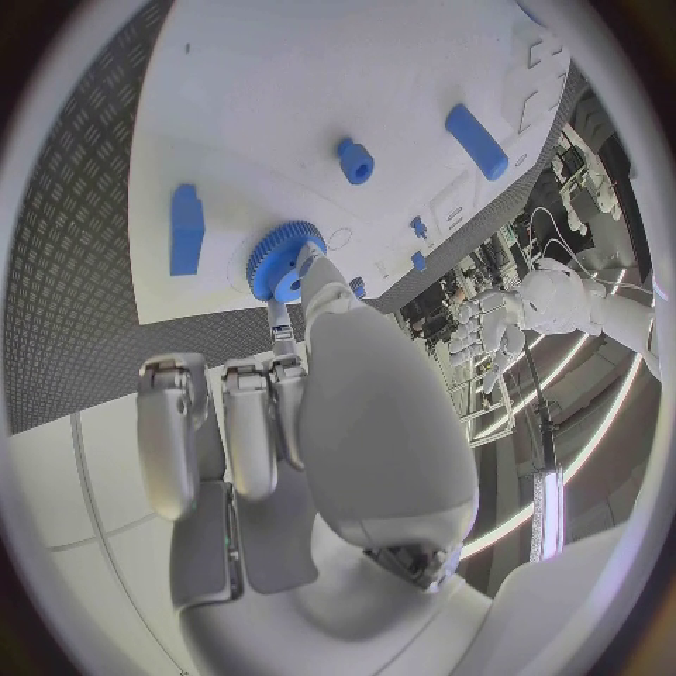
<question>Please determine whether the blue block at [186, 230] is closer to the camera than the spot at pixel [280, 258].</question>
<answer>yes</answer>
